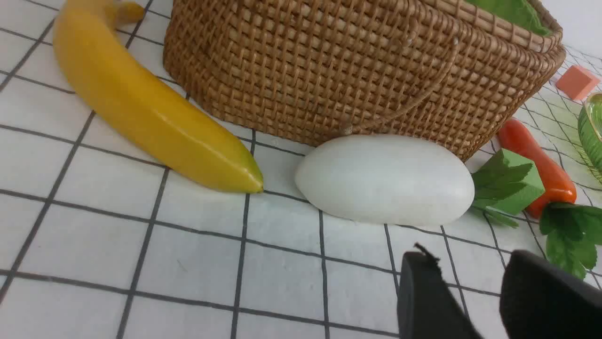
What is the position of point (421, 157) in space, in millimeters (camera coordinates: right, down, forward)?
(76, -11, 273)

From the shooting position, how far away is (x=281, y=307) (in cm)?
22.3

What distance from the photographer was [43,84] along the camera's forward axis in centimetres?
25.9

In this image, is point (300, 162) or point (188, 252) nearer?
point (188, 252)

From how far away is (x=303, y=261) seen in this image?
0.249m

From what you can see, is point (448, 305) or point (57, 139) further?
point (57, 139)

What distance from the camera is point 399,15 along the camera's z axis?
0.763 feet

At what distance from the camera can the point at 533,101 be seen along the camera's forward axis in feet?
1.811

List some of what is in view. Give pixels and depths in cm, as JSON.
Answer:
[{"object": "white oblong toy eggplant", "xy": [385, 179], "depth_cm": 26.3}]

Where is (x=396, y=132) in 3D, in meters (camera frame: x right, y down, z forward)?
(0.063, -0.029, 0.290)

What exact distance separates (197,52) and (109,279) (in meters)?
0.153

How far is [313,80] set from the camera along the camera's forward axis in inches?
10.58

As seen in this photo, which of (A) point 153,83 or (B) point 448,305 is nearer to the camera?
(B) point 448,305

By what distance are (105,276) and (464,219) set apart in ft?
0.870

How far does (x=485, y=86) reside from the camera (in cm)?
26.7

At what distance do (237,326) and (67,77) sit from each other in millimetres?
176

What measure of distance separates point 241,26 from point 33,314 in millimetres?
175

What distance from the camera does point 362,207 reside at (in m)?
0.261
